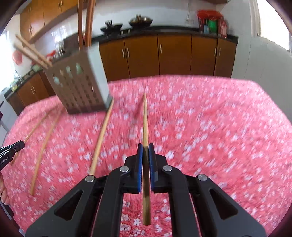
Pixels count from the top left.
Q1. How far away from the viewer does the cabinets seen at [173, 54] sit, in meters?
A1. It's 1.183 m away.

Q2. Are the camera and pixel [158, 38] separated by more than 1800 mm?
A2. No

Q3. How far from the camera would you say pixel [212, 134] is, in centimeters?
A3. 17.2 cm.

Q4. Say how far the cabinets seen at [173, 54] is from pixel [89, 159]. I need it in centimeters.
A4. Looks like 139.1 cm.

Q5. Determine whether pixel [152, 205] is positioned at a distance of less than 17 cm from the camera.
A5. Yes

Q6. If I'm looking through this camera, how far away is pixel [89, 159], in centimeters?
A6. 16.0 cm or so.

